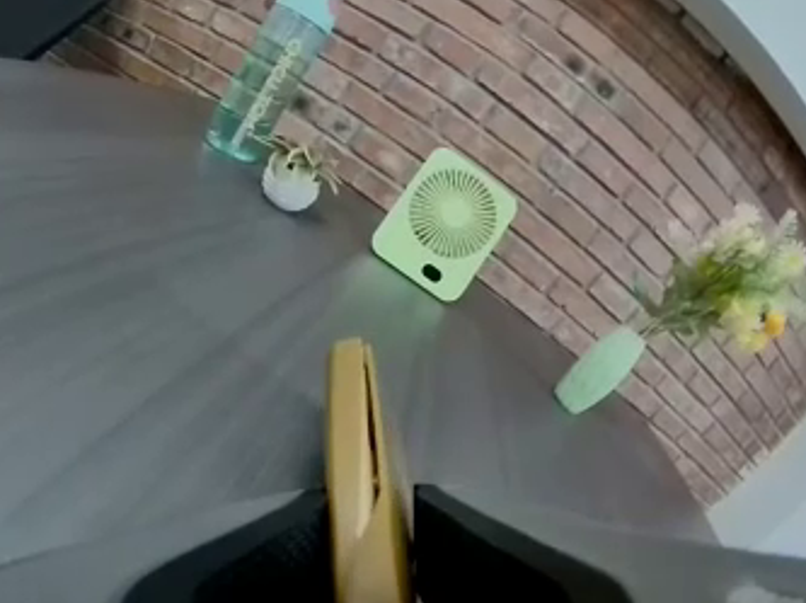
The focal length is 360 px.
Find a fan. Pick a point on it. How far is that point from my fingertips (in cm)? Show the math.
Where the fingertips would meet: at (407, 477), depth ≈ 11.0 cm
Fan: at (444, 221), depth ≈ 45.1 cm
Ahead = object depth - fingertip depth = 45.1 - 11.0 = 34.1 cm
Right of the fingertips ≈ 7.1 cm
Down from the fingertips ≈ -16.5 cm
Straight-line distance = √(ahead² + right² + down²) = √(34.1² + 7.1² + (-16.5)²) = 38.5 cm
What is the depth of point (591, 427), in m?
0.437
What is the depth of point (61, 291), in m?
0.140
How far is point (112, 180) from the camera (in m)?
0.234
